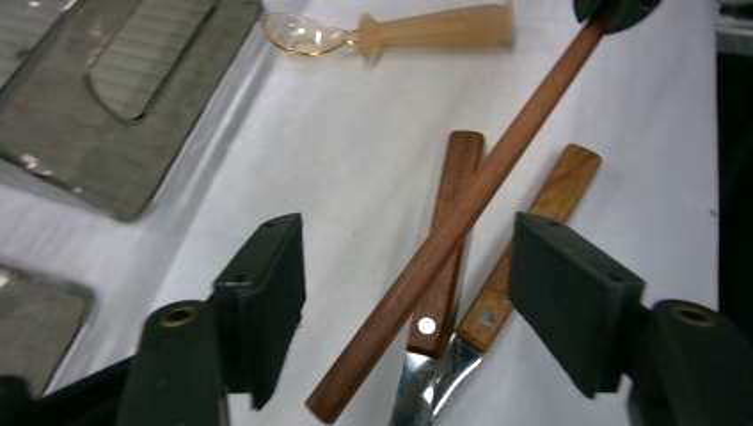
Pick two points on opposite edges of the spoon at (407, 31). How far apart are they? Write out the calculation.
True span ~ 13.4 cm
Endpoints: (267, 38), (512, 27)
Span in the image = sqrt((512 - 267)**2 + (38 - 27)**2) = 245 px
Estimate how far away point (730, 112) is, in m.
0.23
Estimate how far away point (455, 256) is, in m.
0.15
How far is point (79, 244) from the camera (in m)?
0.18
